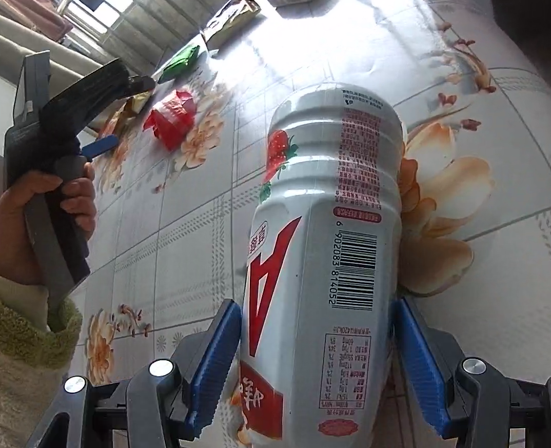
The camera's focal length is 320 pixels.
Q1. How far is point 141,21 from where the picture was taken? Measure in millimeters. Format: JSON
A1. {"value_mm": 1685}

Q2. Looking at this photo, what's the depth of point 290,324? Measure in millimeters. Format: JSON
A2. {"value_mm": 97}

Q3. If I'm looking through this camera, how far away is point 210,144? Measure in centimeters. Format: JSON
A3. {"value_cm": 29.1}

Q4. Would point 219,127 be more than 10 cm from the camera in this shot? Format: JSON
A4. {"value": true}

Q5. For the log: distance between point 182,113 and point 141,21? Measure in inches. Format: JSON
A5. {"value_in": 79.5}

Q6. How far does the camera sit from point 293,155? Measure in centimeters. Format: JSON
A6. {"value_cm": 11.3}

